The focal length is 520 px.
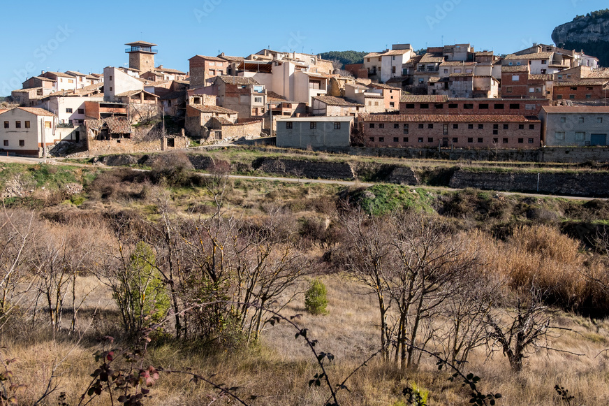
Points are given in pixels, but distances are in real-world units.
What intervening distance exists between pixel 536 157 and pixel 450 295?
31.8m

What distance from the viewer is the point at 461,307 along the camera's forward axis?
9.43 metres

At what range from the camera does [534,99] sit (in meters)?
43.9

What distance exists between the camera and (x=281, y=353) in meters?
9.38

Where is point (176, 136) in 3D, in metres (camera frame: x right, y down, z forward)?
(-10.88, -5.63, 44.49)

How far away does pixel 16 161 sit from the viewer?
3599 cm

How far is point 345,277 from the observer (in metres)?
19.0

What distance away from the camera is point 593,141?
127ft

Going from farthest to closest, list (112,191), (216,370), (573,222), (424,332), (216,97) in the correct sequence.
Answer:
(216,97) → (112,191) → (573,222) → (424,332) → (216,370)

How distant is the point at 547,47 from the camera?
7039 cm

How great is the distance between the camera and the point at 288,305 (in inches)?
616

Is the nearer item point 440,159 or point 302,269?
point 302,269

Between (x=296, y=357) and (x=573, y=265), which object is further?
(x=573, y=265)

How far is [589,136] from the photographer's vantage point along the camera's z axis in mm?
38689

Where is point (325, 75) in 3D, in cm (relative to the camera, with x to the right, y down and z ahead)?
(222, -1324, 5474)

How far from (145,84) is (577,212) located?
4399 centimetres

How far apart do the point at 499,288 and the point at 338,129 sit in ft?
105

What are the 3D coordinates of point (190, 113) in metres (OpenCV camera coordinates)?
(-10.11, -7.91, 46.47)

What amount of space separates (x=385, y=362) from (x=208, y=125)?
131 ft

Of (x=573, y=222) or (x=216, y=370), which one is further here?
(x=573, y=222)

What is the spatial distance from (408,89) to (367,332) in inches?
1970

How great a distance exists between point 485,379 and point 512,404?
1024mm

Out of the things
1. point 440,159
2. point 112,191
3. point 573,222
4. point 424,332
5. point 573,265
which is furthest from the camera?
point 440,159
